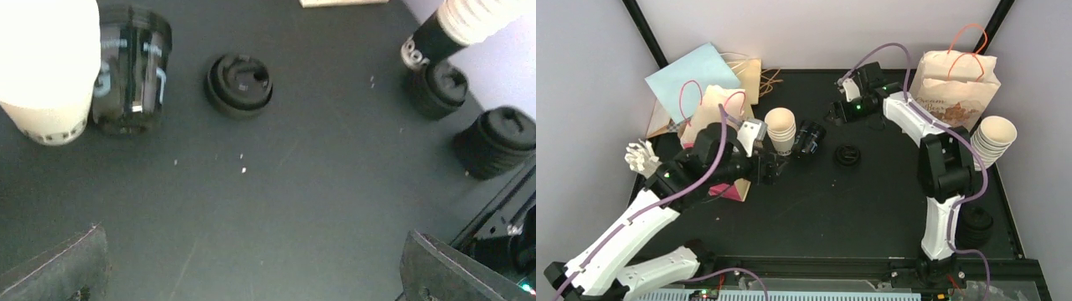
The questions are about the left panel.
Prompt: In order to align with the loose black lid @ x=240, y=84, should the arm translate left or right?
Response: left

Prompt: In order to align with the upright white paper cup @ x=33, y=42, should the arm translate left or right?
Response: left

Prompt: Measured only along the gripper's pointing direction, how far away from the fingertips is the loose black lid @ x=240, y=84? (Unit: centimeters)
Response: 33.0

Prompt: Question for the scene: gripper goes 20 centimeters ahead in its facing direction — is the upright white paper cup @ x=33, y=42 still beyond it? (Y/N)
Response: N

